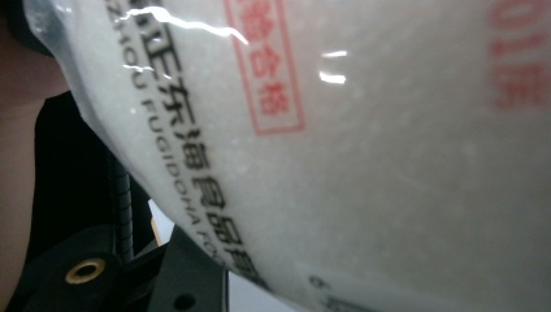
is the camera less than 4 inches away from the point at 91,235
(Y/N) N
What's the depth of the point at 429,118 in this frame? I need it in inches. 1.7
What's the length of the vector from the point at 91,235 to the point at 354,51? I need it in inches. 11.3
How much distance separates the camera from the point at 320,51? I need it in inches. 1.8
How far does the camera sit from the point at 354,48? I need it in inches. 1.7
